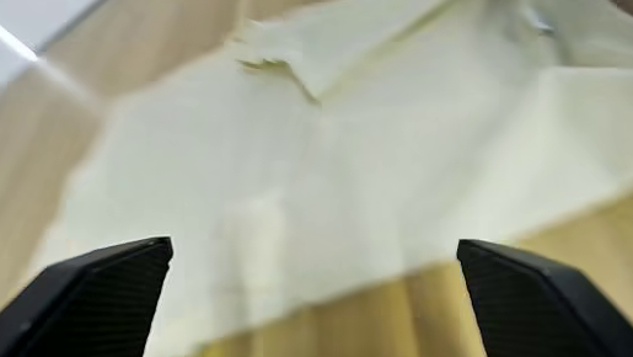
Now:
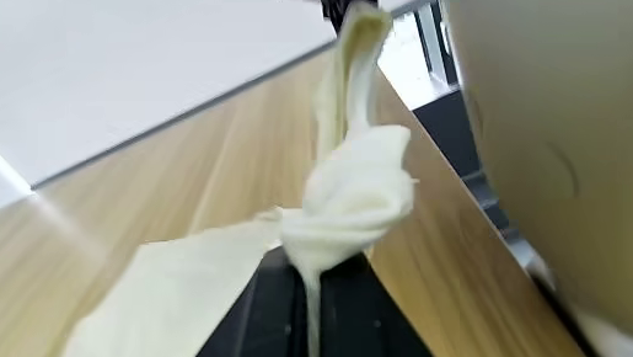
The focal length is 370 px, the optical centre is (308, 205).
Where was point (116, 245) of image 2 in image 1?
[156, 71]
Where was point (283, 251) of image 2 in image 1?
on the gripper
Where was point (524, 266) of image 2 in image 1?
out of view
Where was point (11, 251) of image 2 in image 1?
[43, 109]
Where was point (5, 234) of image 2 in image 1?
[30, 98]
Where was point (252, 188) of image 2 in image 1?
out of view
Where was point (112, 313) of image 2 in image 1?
[179, 127]
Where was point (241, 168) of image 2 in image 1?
out of view
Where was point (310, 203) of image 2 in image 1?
moved
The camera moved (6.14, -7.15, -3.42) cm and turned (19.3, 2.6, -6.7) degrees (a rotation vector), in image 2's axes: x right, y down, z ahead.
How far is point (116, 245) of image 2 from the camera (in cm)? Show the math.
Same point in image 1: (156, 71)
Lens distortion: small
Corrected for the turn = (156, 71) rotated by (-19.3, -2.6, 6.7) degrees = (156, 183)
Shift in y = 183 - 245 = -62 px
Pixels from centre = 183 - 205 = -22 px
Depth = (focal length · move down - pixels from centre · move ahead) / shift = (370 · (-7.15) - (-22) · (-3.42)) / (-62) = (-2645.5 - 75.24) / (-62) = -2720.74 / (-62) = 43.9 cm
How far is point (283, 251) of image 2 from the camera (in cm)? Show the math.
Same point in image 1: it moves with the camera, so can't triangulate
Depth by eye ≈ 8.0 cm
